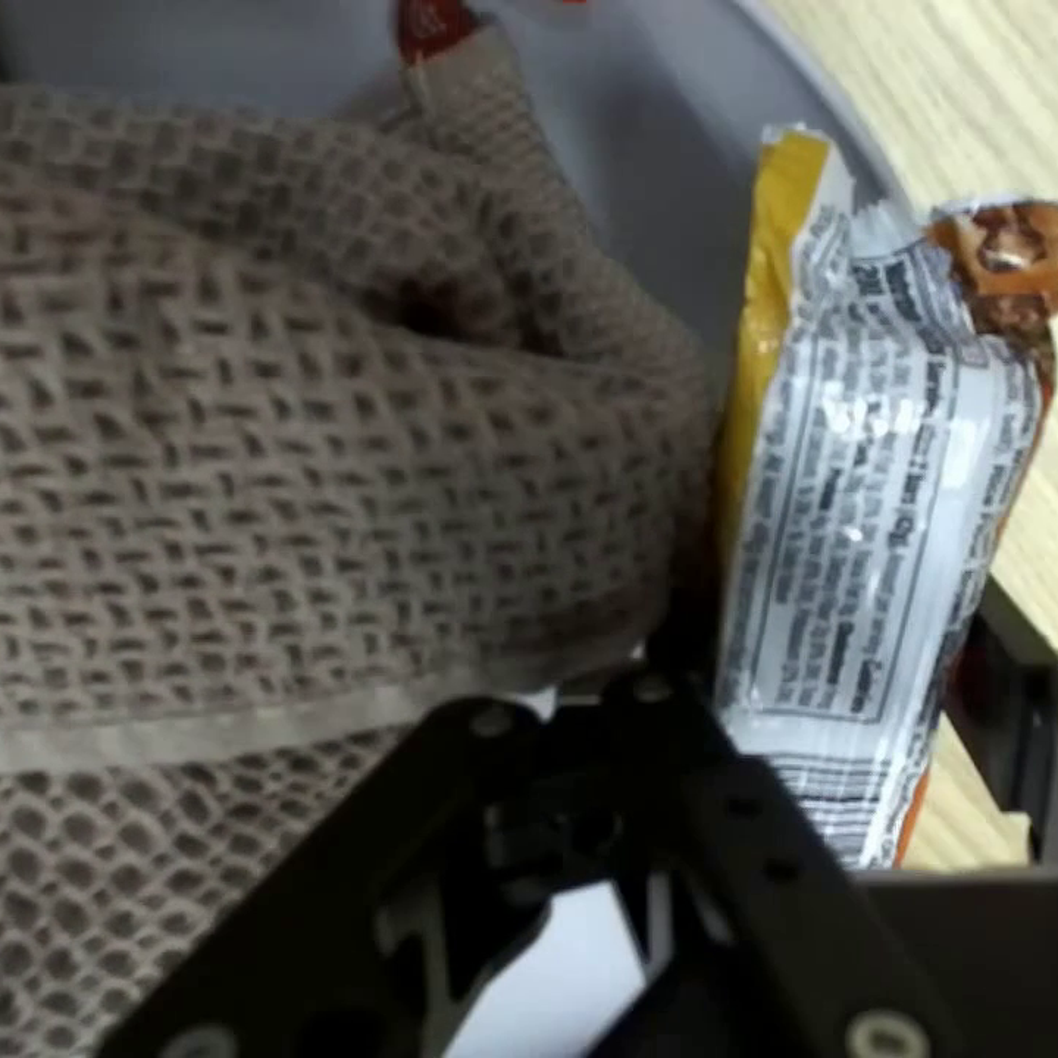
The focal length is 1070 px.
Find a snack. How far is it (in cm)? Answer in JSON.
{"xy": [894, 357], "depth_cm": 12.4}
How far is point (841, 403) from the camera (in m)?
0.126
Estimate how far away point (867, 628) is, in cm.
14.0
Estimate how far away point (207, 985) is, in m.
0.082
